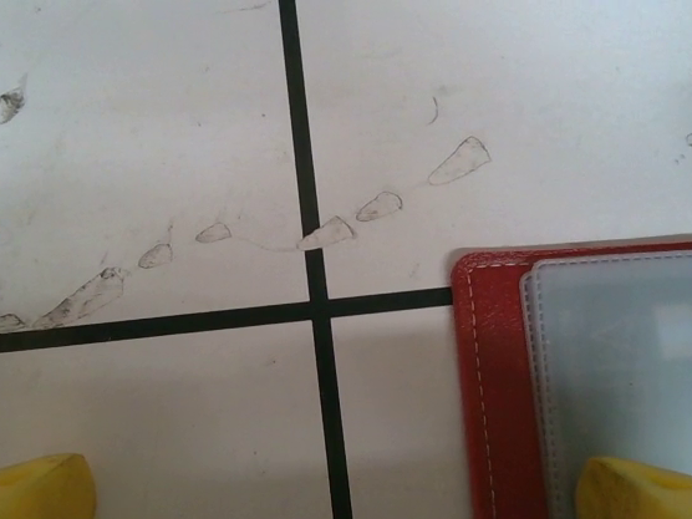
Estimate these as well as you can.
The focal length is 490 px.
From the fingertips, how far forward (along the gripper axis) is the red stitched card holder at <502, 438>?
0.9 cm

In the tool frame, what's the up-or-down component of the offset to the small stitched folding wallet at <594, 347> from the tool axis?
1.8 cm up

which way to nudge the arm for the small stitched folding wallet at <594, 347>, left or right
right

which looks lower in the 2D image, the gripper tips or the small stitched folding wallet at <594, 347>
the gripper tips

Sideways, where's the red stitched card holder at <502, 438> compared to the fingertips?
3.4 cm right

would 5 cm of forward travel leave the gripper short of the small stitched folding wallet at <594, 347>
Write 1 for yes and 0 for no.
0

